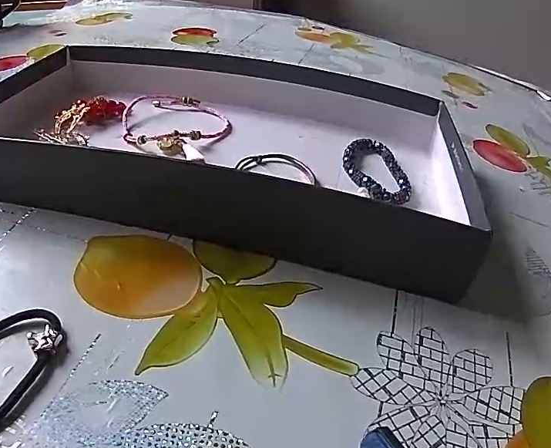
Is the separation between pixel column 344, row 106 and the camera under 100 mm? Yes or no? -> no
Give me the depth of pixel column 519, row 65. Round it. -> Roughly 130 cm.
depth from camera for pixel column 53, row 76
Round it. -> The camera is 33 cm from pixel column 53, row 76.
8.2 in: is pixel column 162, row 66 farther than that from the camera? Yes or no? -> yes
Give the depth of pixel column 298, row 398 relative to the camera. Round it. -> The depth is 16 cm.
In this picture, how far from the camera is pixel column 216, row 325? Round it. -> Approximately 18 cm.
